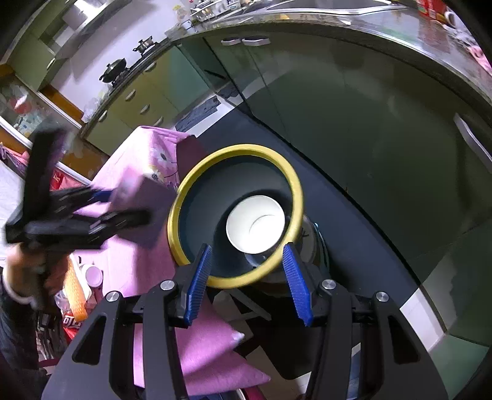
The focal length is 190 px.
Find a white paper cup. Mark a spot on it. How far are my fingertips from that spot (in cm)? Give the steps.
Where the fingertips would meet: at (246, 255), depth ≈ 12.9 cm
White paper cup: at (255, 224), depth ≈ 43.4 cm
Forward = object depth - fingertip depth = 43.4 - 12.9 = 30.5 cm
Right of the fingertips ≈ 2.4 cm
Down from the fingertips ≈ 1.1 cm
Straight-line distance = √(forward² + right² + down²) = √(30.5² + 2.4² + 1.1²) = 30.6 cm
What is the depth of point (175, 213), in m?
0.32
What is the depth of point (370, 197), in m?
0.57
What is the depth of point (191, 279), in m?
0.08
